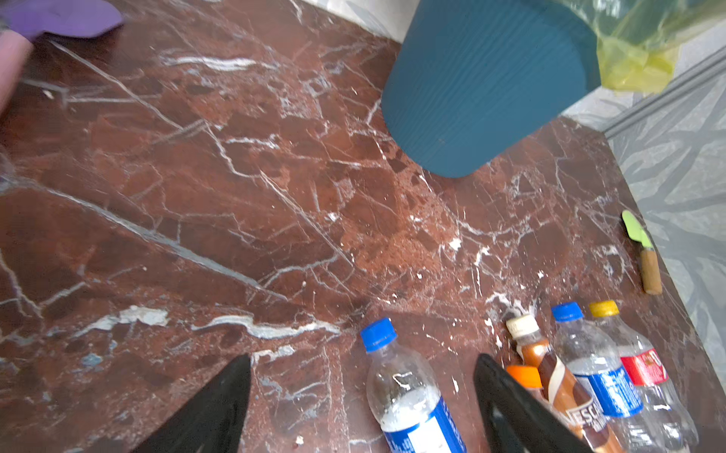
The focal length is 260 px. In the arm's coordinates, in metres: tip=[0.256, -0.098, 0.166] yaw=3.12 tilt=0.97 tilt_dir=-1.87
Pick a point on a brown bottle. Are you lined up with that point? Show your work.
Brown bottle: pixel (565, 393)
Where the gripper would land if lowered straight down: (293, 364)
Gap right in the image ≈ 0.277 m
Gap up in the image ≈ -0.029 m
Image right, in the arm's axes = (cos(yaw), sin(yaw)) = (cos(3.12), sin(3.12)) = (-1.000, 0.022)
Image up, in the arm's axes = (-sin(yaw), cos(yaw)) = (-0.022, -1.000)
Move = gap right * image right + gap up * image up = 0.277 * (-1.000, 0.022) + (-0.029) * (-0.022, -1.000) = (-0.276, 0.035) m
Goal = tip + move = (0.256, -0.098) + (-0.276, 0.035) = (-0.020, -0.063) m
Distance to move = sqrt((-0.276)^2 + 0.035^2) = 0.278 m
Lined up (within 0.02 m)? 0.278 >= 0.02, so no
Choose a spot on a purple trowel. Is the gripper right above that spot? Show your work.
Purple trowel: pixel (66, 17)
Where the gripper would land if lowered straight down: (293, 364)
Gap right in the image ≈ -0.248 m
Gap up in the image ≈ 0.284 m
Image right, in the arm's axes = (cos(yaw), sin(yaw)) = (cos(3.12), sin(3.12)) = (-1.000, 0.022)
Image up, in the arm's axes = (-sin(yaw), cos(yaw)) = (-0.022, -1.000)
Move = gap right * image right + gap up * image up = -0.248 * (-1.000, 0.022) + 0.284 * (-0.022, -1.000) = (0.242, -0.289) m
Goal = tip + move = (0.256, -0.098) + (0.242, -0.289) = (0.498, -0.387) m
Distance to move = sqrt(0.242^2 + (-0.289)^2) = 0.377 m
Lined up (within 0.02 m)? 0.377 >= 0.02, so no
